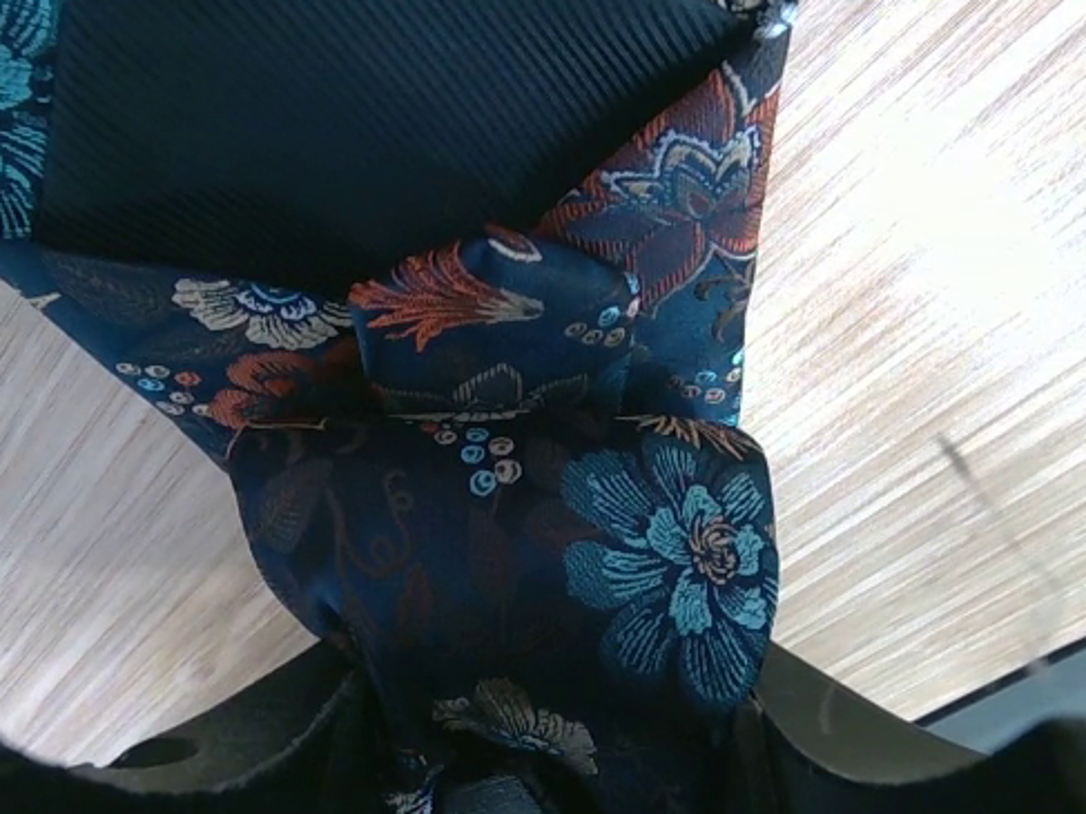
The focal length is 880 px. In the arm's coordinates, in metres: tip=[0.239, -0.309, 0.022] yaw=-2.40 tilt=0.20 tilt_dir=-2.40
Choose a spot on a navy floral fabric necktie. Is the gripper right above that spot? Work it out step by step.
Navy floral fabric necktie: at (500, 480)
Going straight down, the gripper lands at: (541, 514)
Error right in the image ≈ -0.010 m
Error up in the image ≈ 0.054 m
Image right, in the arm's axes = (cos(yaw), sin(yaw)) = (cos(-2.40), sin(-2.40)) = (-0.737, -0.675)
Image up, in the arm's axes = (-sin(yaw), cos(yaw)) = (0.675, -0.737)
Move = error right * image right + error up * image up = -0.010 * (-0.737, -0.675) + 0.054 * (0.675, -0.737) = (0.044, -0.033) m
New position = tip + move = (0.239, -0.309) + (0.044, -0.033) = (0.283, -0.342) m
Distance to move = sqrt(0.044^2 + (-0.033)^2) = 0.055 m
Lined up (within 0.02 m)? 0.055 >= 0.02, so no
